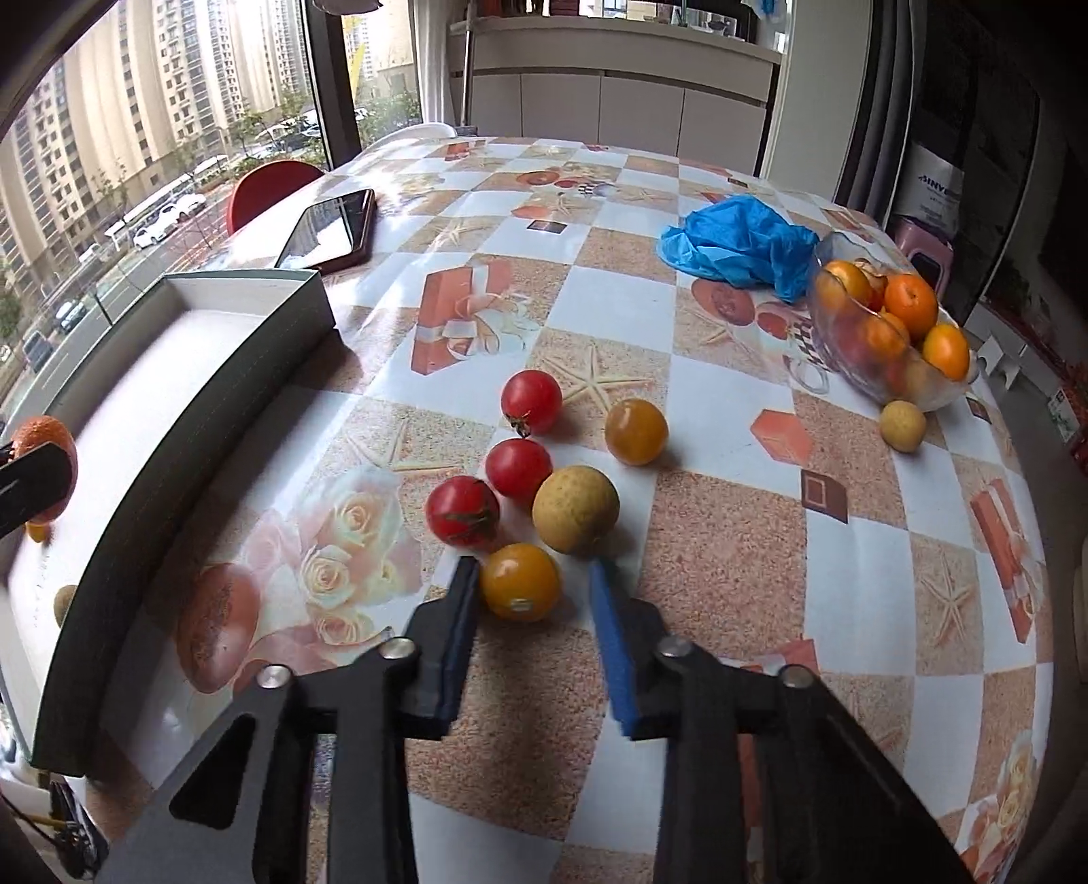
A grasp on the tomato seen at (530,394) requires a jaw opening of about 2 cm.
